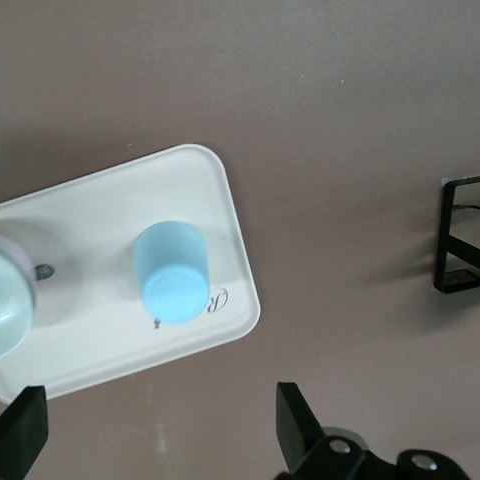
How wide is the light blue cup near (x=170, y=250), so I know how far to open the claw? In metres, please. roughly 0.059 m
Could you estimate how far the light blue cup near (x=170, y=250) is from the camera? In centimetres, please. roughly 32.9 cm
